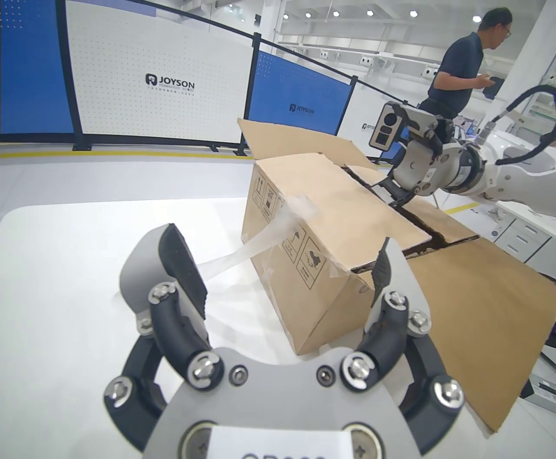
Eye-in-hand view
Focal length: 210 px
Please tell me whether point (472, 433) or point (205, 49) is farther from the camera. point (205, 49)
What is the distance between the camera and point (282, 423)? approx. 0.05 m
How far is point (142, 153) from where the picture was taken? approx. 1.92 m
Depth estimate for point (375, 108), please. approx. 3.42 m
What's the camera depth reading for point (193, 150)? approx. 2.30 m
